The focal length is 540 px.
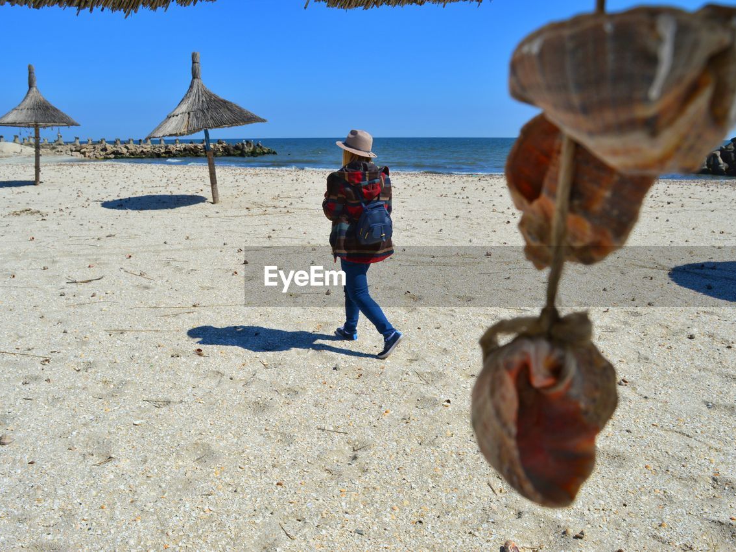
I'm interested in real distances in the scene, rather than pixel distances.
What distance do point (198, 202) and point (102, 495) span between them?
10320mm

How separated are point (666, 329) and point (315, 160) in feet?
130

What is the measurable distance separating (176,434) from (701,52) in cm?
366

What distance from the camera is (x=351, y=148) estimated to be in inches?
170

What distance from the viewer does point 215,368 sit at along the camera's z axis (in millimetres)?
4483

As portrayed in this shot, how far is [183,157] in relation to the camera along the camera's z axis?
164 feet

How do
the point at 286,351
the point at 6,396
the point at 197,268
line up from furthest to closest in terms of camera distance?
1. the point at 197,268
2. the point at 286,351
3. the point at 6,396

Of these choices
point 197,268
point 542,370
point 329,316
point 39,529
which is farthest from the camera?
point 197,268

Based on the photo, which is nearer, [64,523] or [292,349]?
[64,523]

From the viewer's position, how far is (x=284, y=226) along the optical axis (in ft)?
32.9

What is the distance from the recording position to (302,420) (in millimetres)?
3741

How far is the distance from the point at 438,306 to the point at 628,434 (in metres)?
2.63

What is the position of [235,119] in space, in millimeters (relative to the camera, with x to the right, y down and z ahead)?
(-2986, -3527, 12216)

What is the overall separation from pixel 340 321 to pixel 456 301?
4.44 feet

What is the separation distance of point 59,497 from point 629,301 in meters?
5.51

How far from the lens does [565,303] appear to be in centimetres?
582

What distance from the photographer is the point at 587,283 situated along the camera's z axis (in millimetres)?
6589

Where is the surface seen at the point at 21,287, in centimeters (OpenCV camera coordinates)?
(-403, 14, 630)

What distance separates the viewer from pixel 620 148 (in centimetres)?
55

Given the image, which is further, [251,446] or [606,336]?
[606,336]

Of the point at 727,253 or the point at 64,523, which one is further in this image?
the point at 727,253

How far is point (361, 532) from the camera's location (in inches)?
109

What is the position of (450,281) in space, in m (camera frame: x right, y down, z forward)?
(1.02, 0.07, 6.73)
